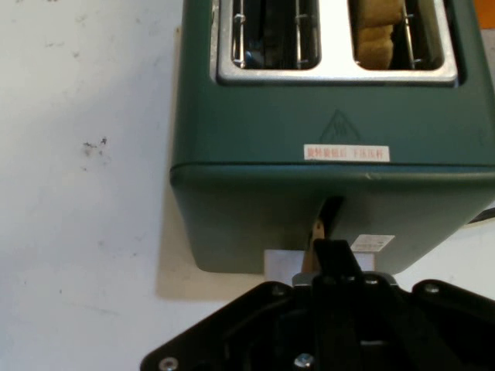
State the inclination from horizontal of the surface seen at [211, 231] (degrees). 89
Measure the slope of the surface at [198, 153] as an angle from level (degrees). 5
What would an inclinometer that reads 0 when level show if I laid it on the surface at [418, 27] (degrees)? 79
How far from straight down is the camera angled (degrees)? 23
